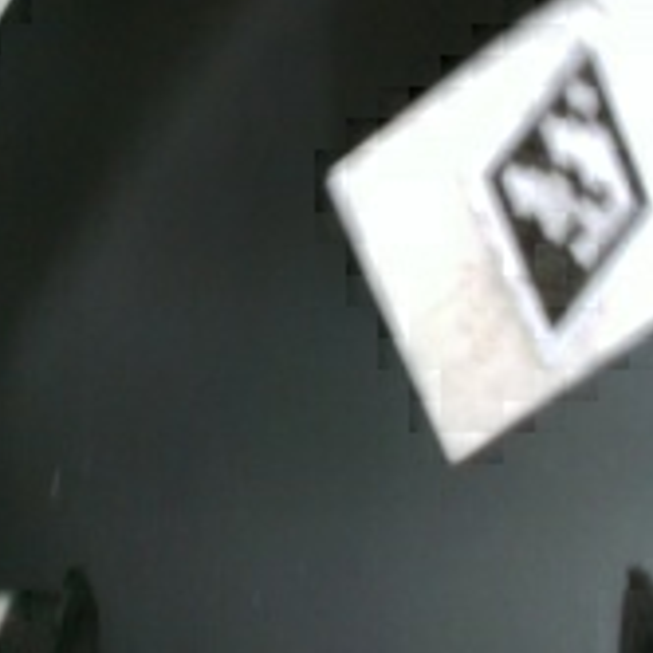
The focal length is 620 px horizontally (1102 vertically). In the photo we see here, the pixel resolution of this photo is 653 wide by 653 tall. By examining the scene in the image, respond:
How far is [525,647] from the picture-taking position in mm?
148

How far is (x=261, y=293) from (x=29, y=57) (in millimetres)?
58

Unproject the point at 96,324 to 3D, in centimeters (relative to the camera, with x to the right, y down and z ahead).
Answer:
(-5.2, 0.0, 14.1)

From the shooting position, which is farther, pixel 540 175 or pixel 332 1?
pixel 332 1

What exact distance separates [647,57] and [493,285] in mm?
32

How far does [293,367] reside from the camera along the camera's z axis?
5.59 inches

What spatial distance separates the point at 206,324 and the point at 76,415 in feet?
0.106

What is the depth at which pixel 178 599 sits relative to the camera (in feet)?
0.481

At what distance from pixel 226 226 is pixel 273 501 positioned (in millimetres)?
37

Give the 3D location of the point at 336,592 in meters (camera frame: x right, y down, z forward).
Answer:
(0.002, 0.035, 0.146)

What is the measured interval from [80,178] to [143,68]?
0.78 inches

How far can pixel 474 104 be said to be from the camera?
0.102 metres

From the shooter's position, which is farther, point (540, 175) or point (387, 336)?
point (387, 336)

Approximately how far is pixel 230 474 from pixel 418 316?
58 mm

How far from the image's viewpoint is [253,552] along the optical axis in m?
0.146

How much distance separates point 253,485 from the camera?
0.473 feet

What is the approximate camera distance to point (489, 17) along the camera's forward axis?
0.135 m

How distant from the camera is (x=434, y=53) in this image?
0.446 ft

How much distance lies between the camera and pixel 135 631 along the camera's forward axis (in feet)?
0.483

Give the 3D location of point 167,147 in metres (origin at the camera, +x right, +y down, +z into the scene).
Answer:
(-0.035, -0.022, 0.137)

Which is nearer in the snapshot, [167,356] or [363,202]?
[363,202]
